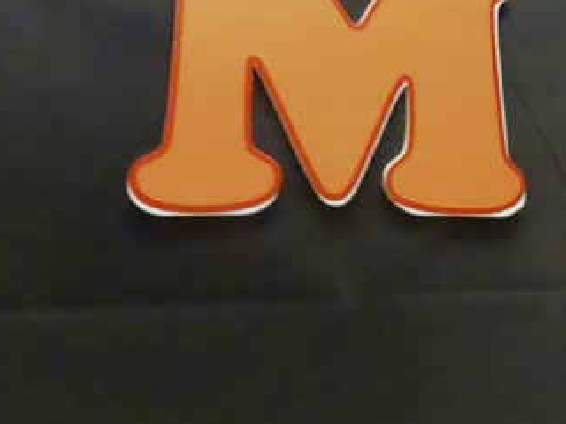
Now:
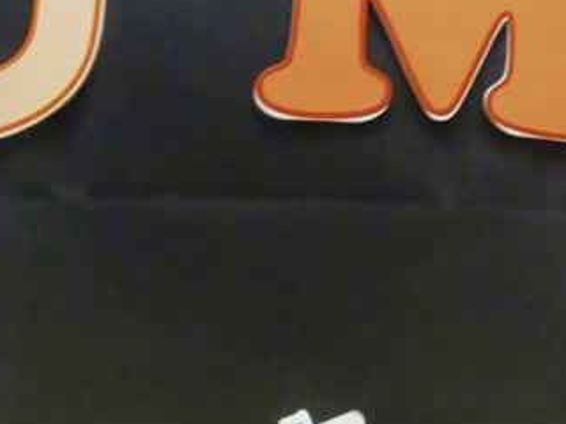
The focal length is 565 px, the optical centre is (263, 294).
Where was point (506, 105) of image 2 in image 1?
[407, 181]
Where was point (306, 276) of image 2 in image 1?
[196, 386]
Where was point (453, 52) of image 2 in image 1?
[348, 125]
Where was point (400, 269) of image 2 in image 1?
[299, 370]
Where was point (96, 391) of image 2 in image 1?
out of view
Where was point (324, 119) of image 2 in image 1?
[207, 212]
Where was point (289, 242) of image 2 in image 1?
[173, 351]
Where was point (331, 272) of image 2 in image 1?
[223, 380]
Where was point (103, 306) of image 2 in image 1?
out of view
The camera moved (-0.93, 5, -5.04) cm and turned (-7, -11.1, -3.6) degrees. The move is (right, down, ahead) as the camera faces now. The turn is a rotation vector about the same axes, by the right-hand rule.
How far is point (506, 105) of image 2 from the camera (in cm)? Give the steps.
In image 1: (407, 181)
Lens distortion: too large to triangulate
Depth by eye ≈ 50.1 cm
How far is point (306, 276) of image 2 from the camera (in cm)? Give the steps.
In image 1: (196, 386)
Lens distortion: too large to triangulate
Depth by eye ≈ 53.9 cm
